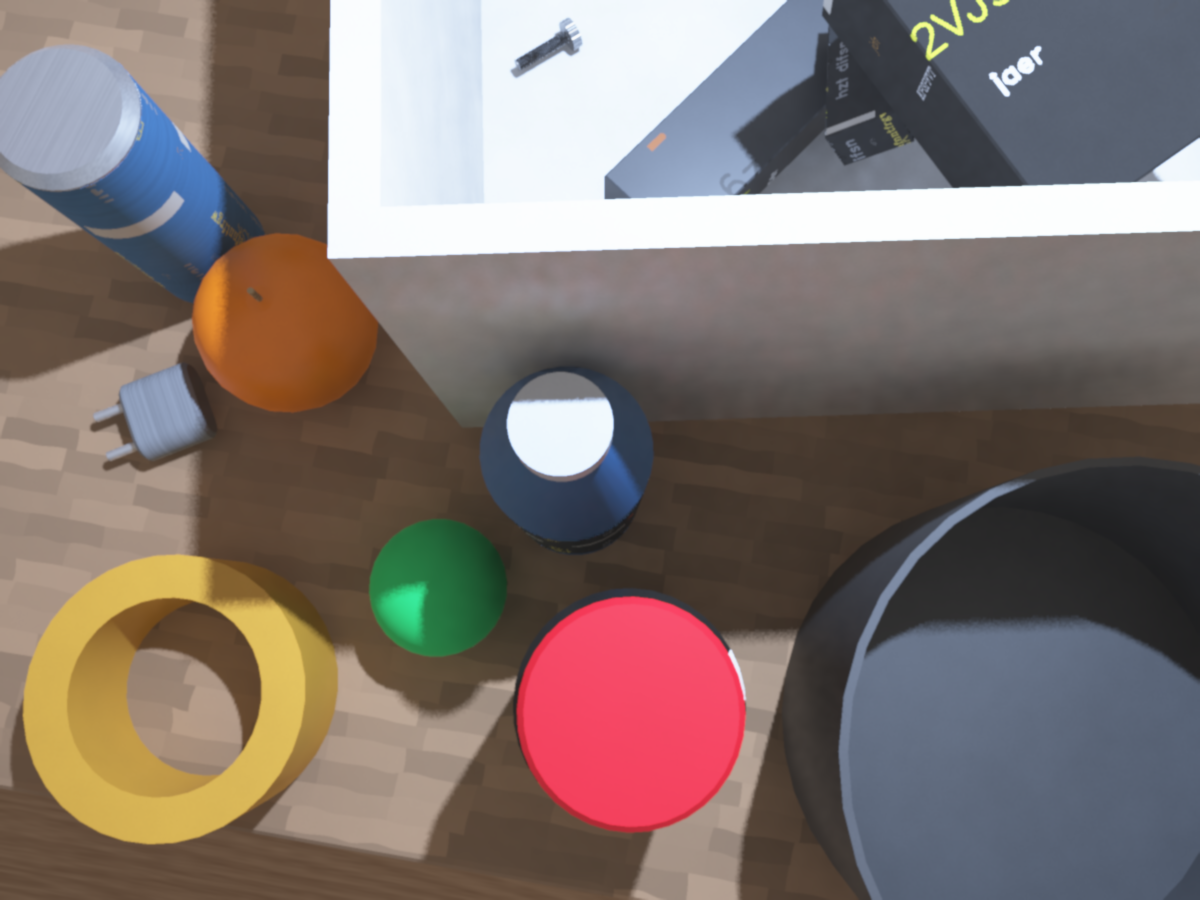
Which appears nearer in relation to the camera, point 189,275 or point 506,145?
point 189,275

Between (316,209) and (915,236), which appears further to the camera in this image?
(316,209)

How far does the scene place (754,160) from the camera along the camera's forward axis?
42.0 centimetres

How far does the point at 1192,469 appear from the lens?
32.3cm

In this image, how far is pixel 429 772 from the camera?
1.374 feet

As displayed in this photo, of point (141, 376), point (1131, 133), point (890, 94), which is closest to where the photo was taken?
point (1131, 133)

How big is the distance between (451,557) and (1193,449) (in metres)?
0.337

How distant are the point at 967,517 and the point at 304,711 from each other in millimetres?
294

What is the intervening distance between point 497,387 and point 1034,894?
12.15 inches

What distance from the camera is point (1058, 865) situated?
409mm

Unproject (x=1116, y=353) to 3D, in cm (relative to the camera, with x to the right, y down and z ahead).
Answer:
(18.4, -3.4, 34.3)

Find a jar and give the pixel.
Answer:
(629, 710)

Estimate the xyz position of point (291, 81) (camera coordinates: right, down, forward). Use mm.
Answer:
(-150, -179, 469)

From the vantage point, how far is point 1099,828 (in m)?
0.411

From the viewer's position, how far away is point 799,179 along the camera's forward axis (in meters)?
0.458

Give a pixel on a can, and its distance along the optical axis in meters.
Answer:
(117, 166), 0.325 meters

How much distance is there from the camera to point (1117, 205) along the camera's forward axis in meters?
0.227

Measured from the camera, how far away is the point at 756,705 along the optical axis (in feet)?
1.388

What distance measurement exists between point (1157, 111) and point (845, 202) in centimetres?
14.3
